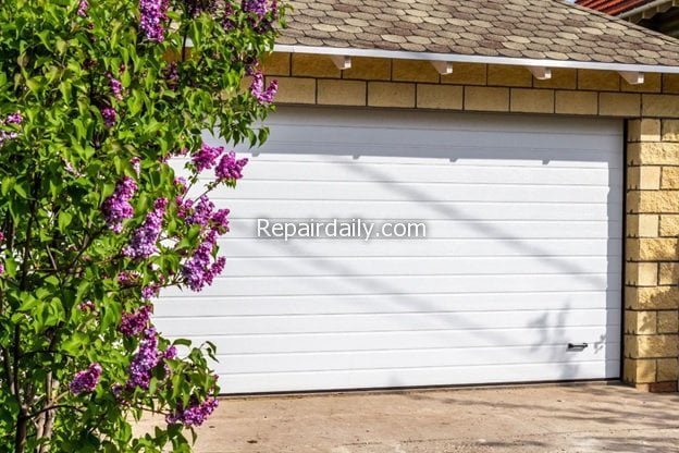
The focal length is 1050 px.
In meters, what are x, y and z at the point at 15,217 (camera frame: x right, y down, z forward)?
(-1.07, -0.03, 3.46)

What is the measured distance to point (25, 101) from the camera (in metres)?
3.63

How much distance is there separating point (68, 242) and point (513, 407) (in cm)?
531

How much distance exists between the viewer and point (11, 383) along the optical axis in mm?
4039

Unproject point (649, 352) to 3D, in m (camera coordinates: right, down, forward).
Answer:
(2.82, 1.15, 9.59)

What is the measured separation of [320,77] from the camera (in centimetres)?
880

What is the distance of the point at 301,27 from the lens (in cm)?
863

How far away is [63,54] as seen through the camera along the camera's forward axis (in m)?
3.70

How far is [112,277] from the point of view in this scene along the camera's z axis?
373 centimetres

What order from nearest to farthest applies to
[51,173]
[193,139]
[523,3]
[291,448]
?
[51,173], [193,139], [291,448], [523,3]

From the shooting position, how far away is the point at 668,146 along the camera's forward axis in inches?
379

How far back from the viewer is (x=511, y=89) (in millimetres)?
9297

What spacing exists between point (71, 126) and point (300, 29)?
527 centimetres

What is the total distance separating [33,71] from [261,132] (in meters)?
1.35

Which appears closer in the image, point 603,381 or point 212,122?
point 212,122

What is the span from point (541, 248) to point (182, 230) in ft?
18.9

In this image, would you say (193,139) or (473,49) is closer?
(193,139)

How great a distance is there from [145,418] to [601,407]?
3677 millimetres

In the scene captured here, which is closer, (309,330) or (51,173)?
(51,173)

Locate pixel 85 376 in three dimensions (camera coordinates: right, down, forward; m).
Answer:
(-0.94, 0.55, 3.89)

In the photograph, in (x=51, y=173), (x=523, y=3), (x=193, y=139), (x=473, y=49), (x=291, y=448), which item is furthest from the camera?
(x=523, y=3)

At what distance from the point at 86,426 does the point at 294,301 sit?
503 centimetres

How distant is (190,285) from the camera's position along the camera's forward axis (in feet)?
13.4
